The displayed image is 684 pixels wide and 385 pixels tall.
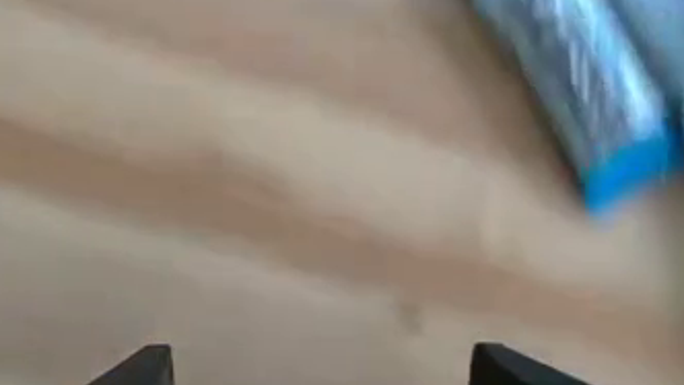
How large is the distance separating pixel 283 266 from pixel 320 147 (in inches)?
1.26

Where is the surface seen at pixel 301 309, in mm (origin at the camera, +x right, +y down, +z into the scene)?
(-10, 29, 163)

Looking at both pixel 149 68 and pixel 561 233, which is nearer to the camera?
pixel 149 68

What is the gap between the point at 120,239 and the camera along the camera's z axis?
15.4cm

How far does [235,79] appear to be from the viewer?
170 mm

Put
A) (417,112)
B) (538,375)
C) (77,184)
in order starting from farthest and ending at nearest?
(417,112)
(77,184)
(538,375)

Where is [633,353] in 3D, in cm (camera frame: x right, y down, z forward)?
(7.8, 4.4, 18.6)

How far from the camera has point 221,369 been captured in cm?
15.5

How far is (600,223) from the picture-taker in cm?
19.1

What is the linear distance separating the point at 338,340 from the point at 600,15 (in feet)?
0.354

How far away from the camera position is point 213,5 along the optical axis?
0.563 feet

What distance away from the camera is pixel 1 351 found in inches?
5.59

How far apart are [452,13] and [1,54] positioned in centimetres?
11.7

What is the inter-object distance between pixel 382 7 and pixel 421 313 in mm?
82

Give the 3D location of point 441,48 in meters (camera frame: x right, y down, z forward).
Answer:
(0.026, -0.038, 0.187)

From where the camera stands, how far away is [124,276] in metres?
0.153

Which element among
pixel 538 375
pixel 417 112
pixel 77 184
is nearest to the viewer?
pixel 538 375

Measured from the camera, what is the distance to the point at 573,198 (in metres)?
0.190

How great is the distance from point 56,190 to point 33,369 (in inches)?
1.66

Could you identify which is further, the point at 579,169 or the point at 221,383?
the point at 579,169

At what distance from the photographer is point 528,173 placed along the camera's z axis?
18.7 centimetres

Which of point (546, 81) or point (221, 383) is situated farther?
point (546, 81)

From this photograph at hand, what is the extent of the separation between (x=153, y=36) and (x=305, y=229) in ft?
0.201
